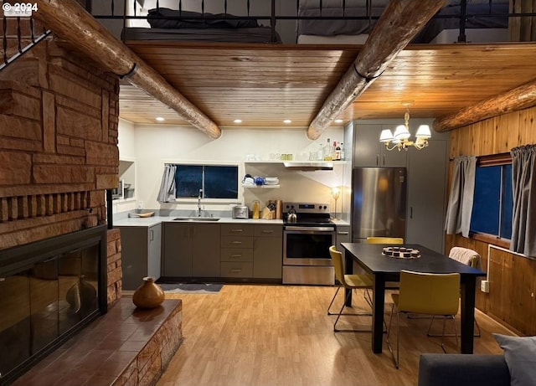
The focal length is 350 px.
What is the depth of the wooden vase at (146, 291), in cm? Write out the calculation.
Opposite edges: (148, 276), (148, 309)
True size ≈ 28.1 cm
Size in the image = 309 - 276 = 33 px
Depth = focal length * true size / size in the image = 350 * 28.1 / 33 = 298.0 cm
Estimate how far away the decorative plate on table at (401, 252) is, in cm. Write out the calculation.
Opposite edges: (382, 251), (420, 253)
True size ≈ 39.4 cm
Size in the image = sqrt((420 - 382)^2 + (253 - 251)^2) = 38 px
Depth = focal length * true size / size in the image = 350 * 39.4 / 38 = 362.9 cm
